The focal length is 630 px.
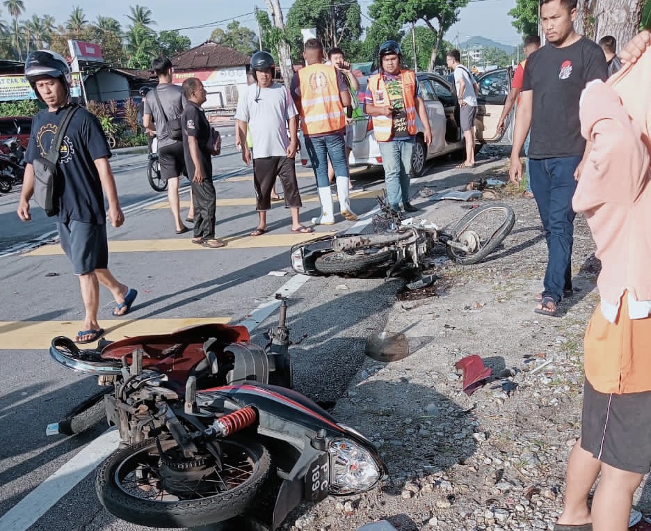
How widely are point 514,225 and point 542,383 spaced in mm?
3411

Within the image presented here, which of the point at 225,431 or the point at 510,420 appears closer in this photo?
the point at 225,431

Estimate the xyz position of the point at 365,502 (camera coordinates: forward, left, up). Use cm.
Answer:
(291, -18, -109)

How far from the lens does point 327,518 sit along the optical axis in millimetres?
2850

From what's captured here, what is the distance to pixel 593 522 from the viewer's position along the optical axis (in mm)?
2270

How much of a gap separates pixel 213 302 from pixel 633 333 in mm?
4528

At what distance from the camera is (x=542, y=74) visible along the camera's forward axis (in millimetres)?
4707

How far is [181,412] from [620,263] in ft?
5.91

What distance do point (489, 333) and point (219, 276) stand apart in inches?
129

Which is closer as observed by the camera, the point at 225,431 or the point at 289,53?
the point at 225,431

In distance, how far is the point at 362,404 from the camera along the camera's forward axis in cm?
383

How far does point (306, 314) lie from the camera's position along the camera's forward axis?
5.48 meters

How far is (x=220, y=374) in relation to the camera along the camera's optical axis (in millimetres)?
3312

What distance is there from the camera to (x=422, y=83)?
40.6 ft

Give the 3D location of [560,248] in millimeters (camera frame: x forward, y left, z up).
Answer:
(4754, -1761, 130)

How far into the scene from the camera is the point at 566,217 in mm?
4645

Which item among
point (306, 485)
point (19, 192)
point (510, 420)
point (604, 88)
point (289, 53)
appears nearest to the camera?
point (604, 88)

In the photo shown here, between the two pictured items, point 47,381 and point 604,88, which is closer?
point 604,88

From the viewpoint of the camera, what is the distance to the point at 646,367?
2.10 metres

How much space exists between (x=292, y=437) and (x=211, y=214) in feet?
18.7

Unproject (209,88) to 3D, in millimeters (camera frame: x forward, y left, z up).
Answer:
(67750, 12383, 18965)

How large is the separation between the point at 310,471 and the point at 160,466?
621 mm

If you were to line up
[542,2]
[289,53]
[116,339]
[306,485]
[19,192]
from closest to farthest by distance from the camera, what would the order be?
[306,485] < [542,2] < [116,339] < [19,192] < [289,53]
